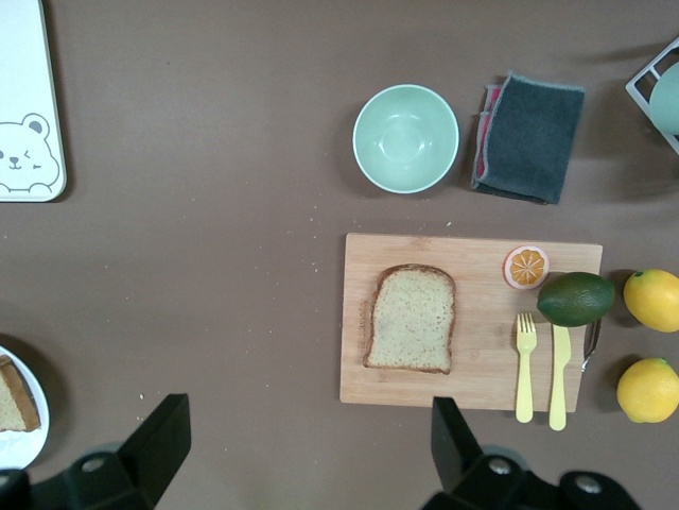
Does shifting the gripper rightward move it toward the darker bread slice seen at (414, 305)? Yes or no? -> Yes
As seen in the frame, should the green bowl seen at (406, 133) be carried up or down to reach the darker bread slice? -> Down
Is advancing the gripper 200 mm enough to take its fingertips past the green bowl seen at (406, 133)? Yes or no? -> No
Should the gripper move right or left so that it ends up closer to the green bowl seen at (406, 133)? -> Right
